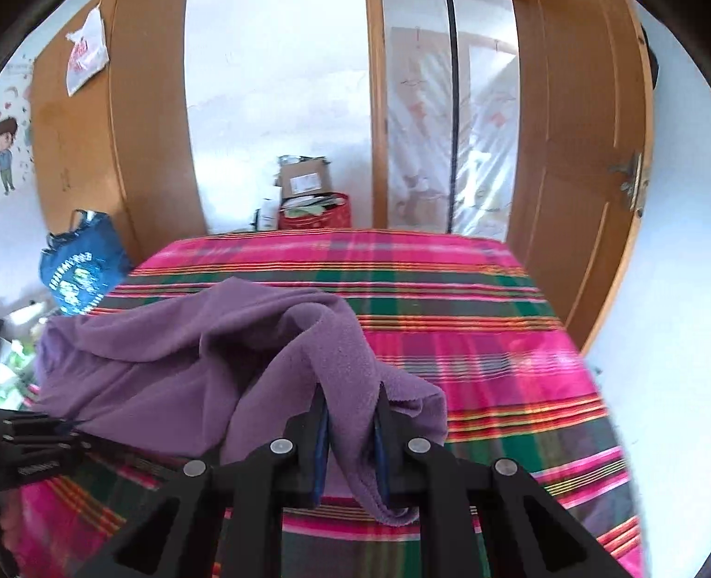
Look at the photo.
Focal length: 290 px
The camera sees pixel (561, 399) at a depth of 21 centimeters.
The camera sees pixel (482, 343) at a depth of 29 centimeters.
The camera sees pixel (353, 91) at a depth of 110 centimeters.
